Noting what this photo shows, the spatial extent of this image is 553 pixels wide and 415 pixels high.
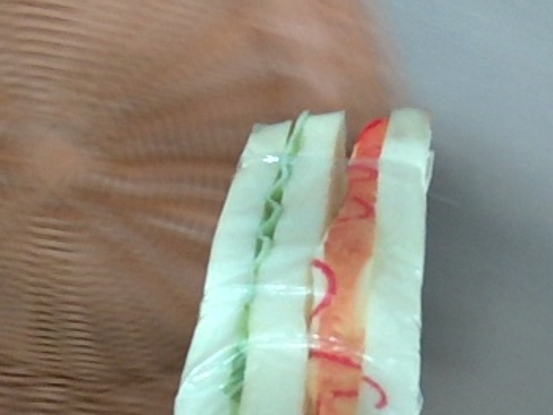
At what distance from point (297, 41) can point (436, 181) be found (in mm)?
83

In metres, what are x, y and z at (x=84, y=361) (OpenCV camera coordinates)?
(-0.093, 0.076, 0.304)

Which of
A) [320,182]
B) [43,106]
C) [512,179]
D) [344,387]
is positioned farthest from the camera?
[43,106]

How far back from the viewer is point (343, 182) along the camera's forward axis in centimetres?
15.2

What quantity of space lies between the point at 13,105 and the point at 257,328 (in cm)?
20.7

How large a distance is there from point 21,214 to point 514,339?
235mm

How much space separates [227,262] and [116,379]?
0.628 feet

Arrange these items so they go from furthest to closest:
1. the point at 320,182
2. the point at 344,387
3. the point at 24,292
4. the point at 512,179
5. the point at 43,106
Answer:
the point at 24,292, the point at 43,106, the point at 512,179, the point at 320,182, the point at 344,387

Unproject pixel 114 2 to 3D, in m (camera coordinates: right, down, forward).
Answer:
(-0.064, -0.082, 0.267)

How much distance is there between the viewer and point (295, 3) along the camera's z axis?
238 mm

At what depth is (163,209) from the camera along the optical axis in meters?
0.282

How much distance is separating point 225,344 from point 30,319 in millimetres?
214

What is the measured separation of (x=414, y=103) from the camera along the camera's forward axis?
0.262 m

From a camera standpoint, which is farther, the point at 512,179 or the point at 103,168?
the point at 103,168

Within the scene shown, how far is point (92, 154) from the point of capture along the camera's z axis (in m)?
0.283

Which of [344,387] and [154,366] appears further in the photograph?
[154,366]

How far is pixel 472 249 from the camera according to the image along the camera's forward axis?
0.270 metres

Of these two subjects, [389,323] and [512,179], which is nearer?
[389,323]

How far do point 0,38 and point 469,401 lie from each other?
0.266m

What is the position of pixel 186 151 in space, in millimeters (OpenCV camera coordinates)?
(-38, -23, 275)

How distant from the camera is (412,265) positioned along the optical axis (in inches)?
5.14

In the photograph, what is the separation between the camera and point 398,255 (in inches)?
5.18

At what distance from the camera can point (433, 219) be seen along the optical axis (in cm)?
27.1
